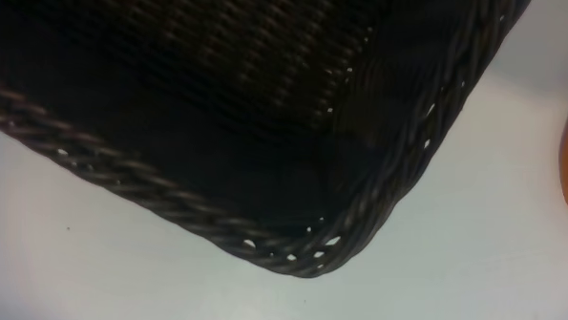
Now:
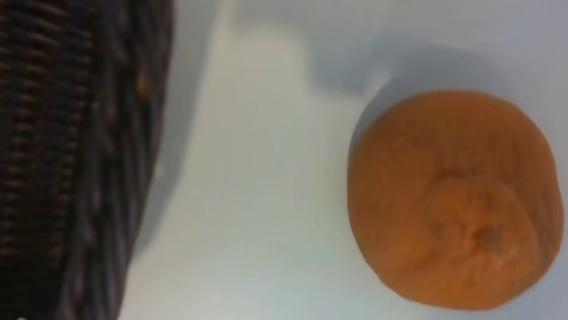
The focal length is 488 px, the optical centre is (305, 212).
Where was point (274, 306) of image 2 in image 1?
[476, 212]
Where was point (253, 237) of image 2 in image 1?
[476, 150]
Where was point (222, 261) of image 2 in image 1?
[445, 163]
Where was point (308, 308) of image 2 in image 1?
[504, 221]
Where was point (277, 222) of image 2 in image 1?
[499, 143]
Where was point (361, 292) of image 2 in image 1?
[552, 221]
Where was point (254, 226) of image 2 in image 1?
[479, 142]
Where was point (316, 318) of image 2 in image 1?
[508, 232]
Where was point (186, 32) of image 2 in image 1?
out of view
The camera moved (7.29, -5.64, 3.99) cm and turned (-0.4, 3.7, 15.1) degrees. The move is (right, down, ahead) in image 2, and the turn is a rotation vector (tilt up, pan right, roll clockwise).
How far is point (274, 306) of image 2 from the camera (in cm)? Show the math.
In image 1: (476, 212)
Lens distortion: small
Corrected for the turn = (476, 212) rotated by (0.4, -3.7, -15.1) degrees = (436, 169)
Shift in x = 436 - 274 = 162 px
Pixels from centre = 436 - 305 = 131 px
Depth = (focal length × move right - pixels from centre × move ahead) / shift = (488 × 7.29 - 131 × 3.99) / 162 = (3557.52 - 522.69) / 162 = 3034.83 / 162 = 18.7 cm
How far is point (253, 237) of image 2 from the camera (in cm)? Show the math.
In image 1: (476, 150)
Lens distortion: small
Corrected for the turn = (476, 150) rotated by (0.4, -3.7, -15.1) degrees = (420, 110)
Shift in x = 420 - 253 = 167 px
Pixels from centre = 420 - 305 = 115 px
Depth = (focal length × move right - pixels from centre × move ahead) / shift = (488 × 7.29 - 115 × 3.99) / 167 = (3557.52 - 458.85) / 167 = 3098.67 / 167 = 18.6 cm
